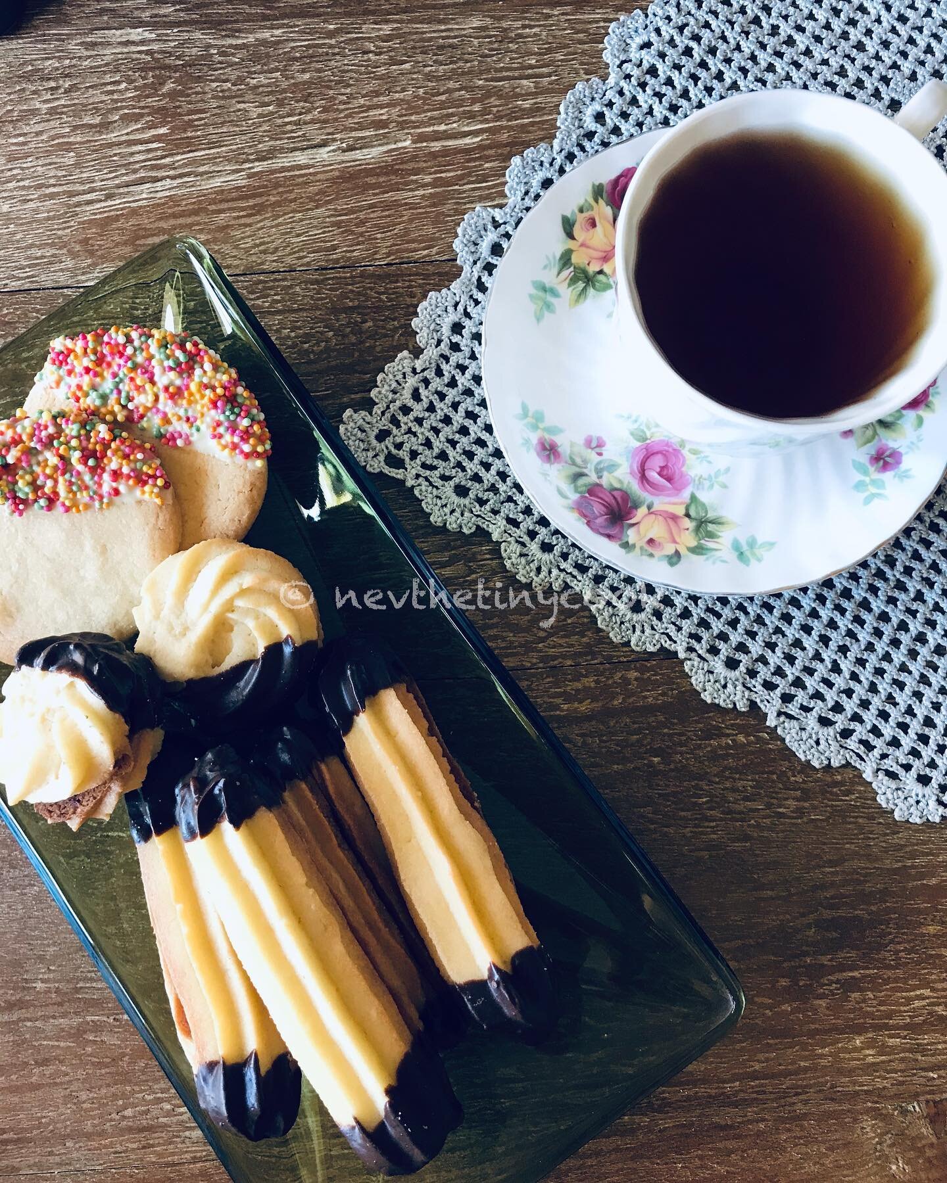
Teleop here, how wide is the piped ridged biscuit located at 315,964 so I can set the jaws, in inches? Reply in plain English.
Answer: To fit around the piped ridged biscuit located at 315,964, the fingers should spread 1.2 inches.
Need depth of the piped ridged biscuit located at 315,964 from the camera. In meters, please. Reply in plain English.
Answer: Looking through the camera, the piped ridged biscuit located at 315,964 is about 0.320 meters away.
